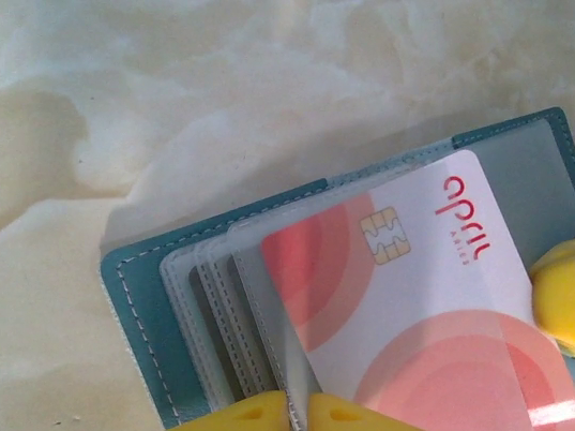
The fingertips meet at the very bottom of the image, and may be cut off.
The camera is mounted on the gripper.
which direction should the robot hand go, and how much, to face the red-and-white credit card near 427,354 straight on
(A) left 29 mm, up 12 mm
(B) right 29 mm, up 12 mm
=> (B)
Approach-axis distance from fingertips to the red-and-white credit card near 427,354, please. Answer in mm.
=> 6 mm
